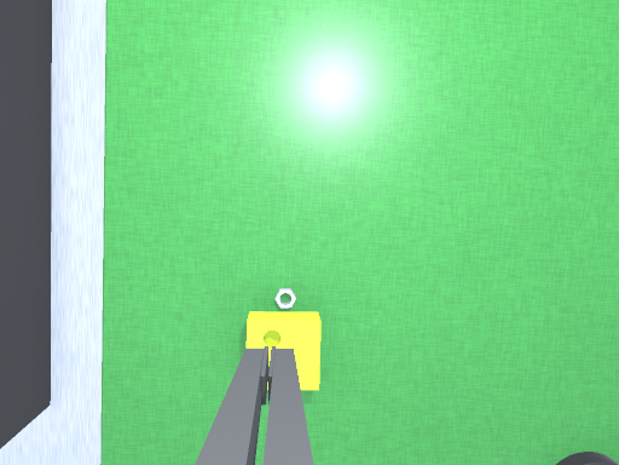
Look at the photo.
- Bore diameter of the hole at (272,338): 1.5 centimeters
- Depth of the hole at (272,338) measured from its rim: 1.8 centimeters
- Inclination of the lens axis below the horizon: 85 degrees
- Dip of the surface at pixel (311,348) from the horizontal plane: 0 degrees
